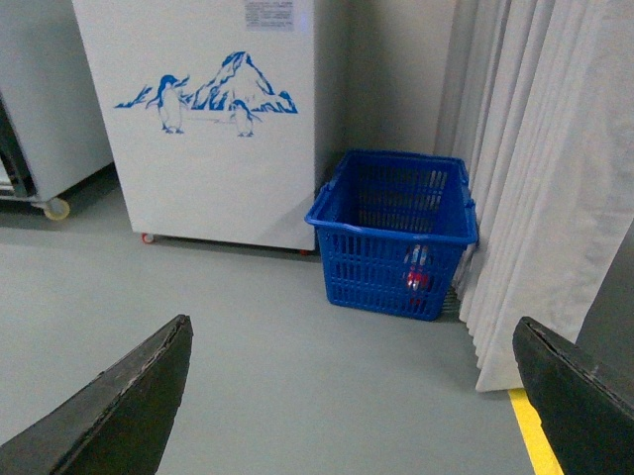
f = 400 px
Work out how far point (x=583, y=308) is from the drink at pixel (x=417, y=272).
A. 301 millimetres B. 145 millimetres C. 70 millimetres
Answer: A
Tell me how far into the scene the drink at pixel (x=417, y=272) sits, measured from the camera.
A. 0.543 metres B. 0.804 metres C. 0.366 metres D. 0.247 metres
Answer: B
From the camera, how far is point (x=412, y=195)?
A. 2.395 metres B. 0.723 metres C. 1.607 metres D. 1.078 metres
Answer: D
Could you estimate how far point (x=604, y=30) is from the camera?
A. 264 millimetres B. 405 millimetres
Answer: B
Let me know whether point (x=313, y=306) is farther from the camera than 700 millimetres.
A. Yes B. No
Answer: A
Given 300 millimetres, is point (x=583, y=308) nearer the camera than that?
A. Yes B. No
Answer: B
